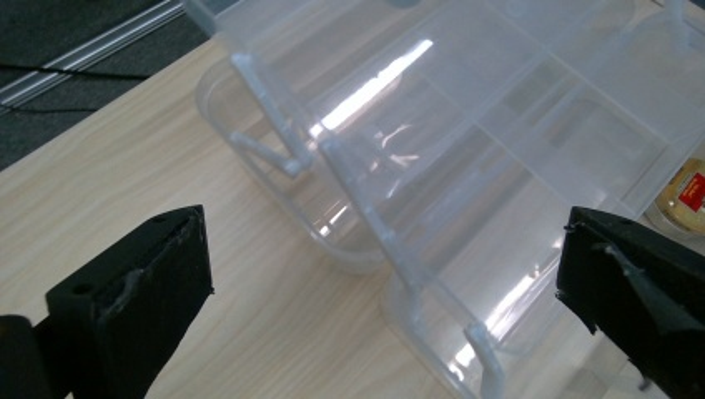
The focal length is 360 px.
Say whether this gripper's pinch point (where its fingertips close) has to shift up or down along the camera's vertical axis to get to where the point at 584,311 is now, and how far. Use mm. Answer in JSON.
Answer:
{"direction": "down", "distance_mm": 19}

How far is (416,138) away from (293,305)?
0.19 metres

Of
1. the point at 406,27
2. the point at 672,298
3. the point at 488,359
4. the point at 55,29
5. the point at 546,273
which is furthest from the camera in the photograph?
the point at 55,29

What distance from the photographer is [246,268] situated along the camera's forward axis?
0.30 m

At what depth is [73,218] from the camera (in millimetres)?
304

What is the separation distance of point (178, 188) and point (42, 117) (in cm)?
100.4

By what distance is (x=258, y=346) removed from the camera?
27.7 centimetres

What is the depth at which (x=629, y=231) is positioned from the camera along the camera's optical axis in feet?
0.25

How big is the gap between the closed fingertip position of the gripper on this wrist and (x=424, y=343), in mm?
206

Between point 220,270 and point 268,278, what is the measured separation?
4.0 cm

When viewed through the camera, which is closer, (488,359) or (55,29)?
(488,359)

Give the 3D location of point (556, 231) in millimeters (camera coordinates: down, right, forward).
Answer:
(29, 181, 319)

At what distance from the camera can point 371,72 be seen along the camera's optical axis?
36.3cm

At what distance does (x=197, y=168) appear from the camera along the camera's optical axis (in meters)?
0.32

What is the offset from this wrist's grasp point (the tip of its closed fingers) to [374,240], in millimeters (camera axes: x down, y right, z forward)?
(26, 9, 189)

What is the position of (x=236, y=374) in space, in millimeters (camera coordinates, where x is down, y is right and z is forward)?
(132, -87, 270)

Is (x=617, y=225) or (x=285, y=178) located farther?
(x=285, y=178)

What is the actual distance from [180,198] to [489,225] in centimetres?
27.2

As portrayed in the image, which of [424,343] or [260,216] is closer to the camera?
[424,343]

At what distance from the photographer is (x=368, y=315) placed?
289 mm

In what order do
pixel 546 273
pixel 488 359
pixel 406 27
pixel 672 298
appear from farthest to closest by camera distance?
pixel 406 27, pixel 546 273, pixel 488 359, pixel 672 298

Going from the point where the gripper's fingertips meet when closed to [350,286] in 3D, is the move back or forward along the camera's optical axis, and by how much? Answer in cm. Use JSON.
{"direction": "forward", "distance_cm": 18.2}

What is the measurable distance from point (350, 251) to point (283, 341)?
0.287ft

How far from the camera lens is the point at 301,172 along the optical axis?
0.32 meters

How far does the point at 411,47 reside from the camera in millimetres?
376

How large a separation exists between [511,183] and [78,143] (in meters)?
0.40

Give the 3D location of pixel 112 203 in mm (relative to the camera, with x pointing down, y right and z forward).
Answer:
(3, -208, 309)
